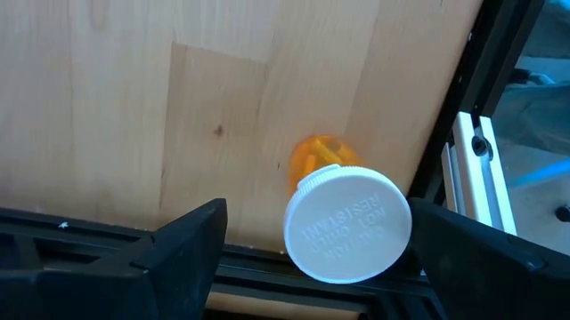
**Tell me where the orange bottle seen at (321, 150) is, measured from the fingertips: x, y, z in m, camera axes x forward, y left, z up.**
0.046, -0.008, 0.025

